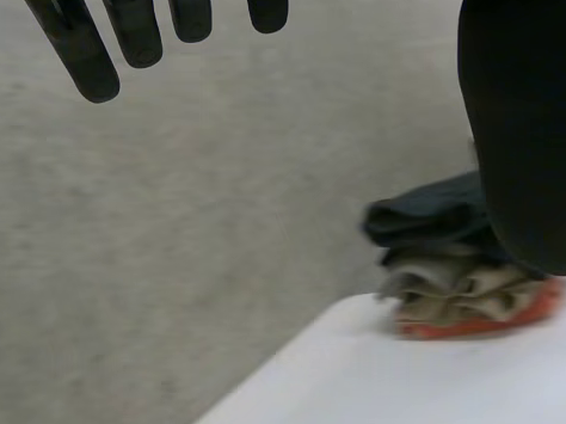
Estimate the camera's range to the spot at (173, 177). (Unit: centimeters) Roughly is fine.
82 cm
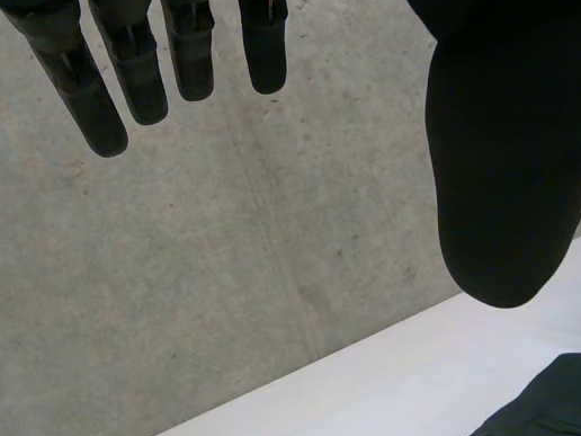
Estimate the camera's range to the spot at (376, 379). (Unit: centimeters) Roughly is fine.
59 cm
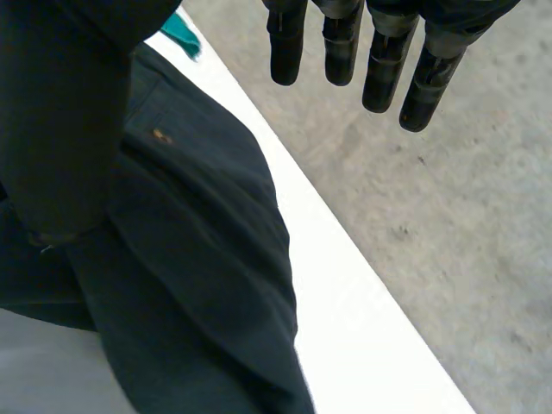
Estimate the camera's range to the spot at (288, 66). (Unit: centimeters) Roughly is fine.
13 cm
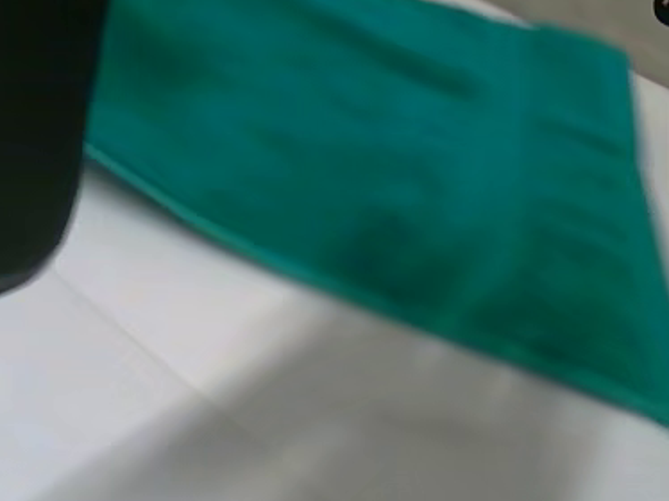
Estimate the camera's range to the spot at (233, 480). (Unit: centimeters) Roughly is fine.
17 cm
